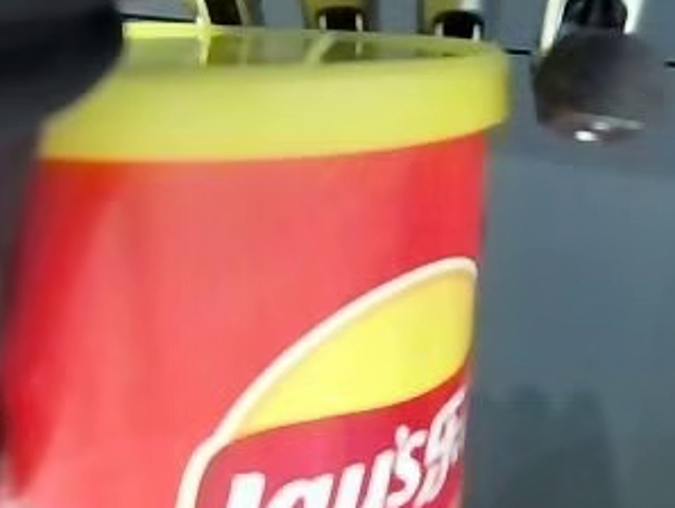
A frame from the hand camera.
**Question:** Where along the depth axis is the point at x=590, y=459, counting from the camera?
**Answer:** about 30.9 cm

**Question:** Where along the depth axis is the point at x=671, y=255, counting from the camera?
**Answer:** about 26.7 cm

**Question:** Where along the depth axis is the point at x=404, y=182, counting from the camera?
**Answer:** about 7.6 cm

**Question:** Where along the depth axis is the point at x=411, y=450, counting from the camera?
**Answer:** about 8.6 cm

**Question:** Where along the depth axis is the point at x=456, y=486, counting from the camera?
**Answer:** about 9.6 cm

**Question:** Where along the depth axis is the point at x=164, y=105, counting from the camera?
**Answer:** about 6.7 cm

